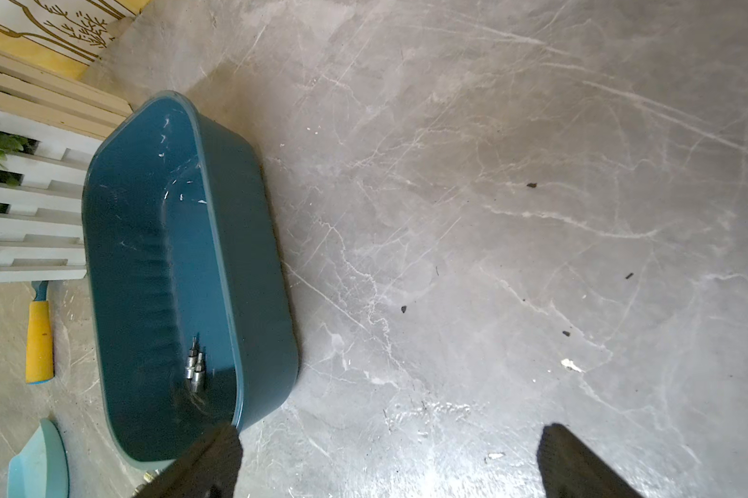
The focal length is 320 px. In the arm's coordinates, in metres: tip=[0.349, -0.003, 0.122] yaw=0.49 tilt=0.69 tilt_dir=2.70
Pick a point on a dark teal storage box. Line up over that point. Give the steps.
Dark teal storage box: at (184, 268)
Going straight down, the gripper lands at: (467, 357)
Gap right in the image ≈ -0.273 m
Gap up in the image ≈ 0.054 m
Image right, in the arm's axes = (cos(yaw), sin(yaw)) = (cos(0.49), sin(0.49)) = (0.882, 0.471)
Image up, in the arm's axes = (-sin(yaw), cos(yaw)) = (-0.471, 0.882)
Move = gap right * image right + gap up * image up = -0.273 * (0.882, 0.471) + 0.054 * (-0.471, 0.882) = (-0.266, -0.081) m
Goal = tip + move = (0.349, -0.003) + (-0.266, -0.081) = (0.083, -0.084) m
Distance to move = sqrt((-0.266)^2 + (-0.081)^2) = 0.278 m
Lined up before moving (within 0.02 m)? 0.278 >= 0.02, so no
